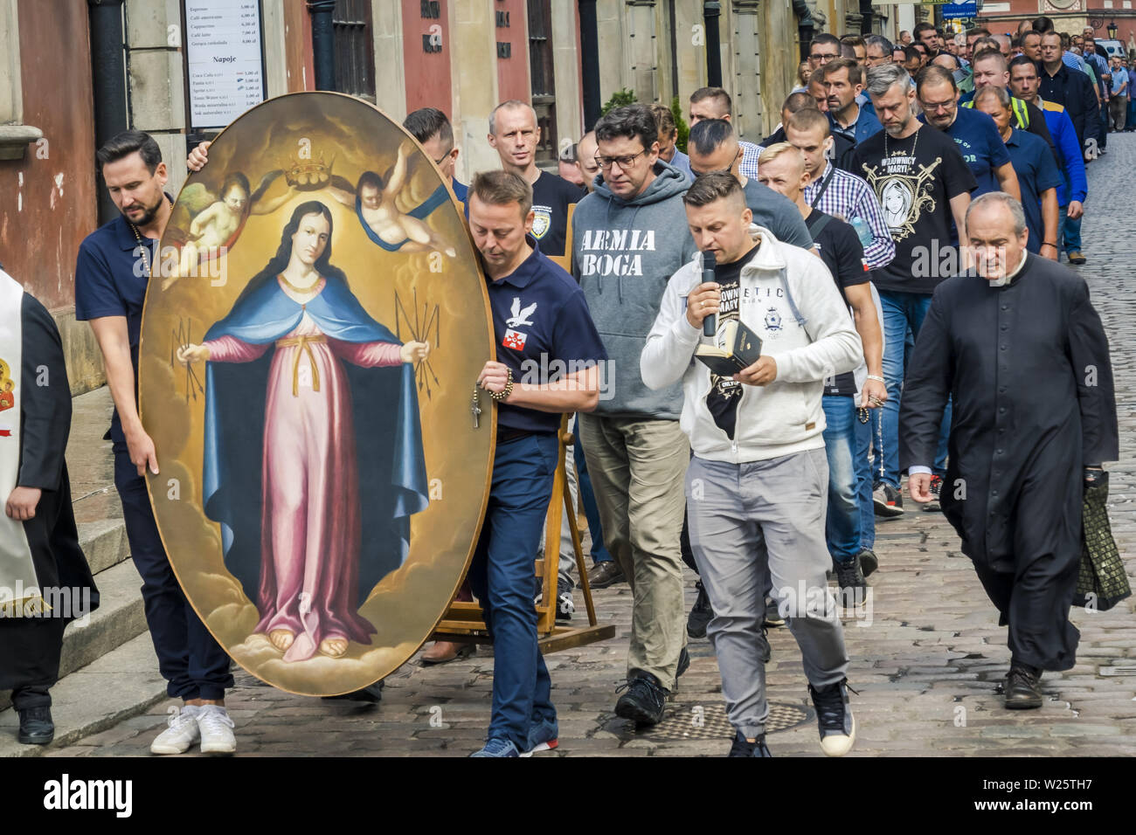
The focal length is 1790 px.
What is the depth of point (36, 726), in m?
6.344
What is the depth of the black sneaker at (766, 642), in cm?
702.3
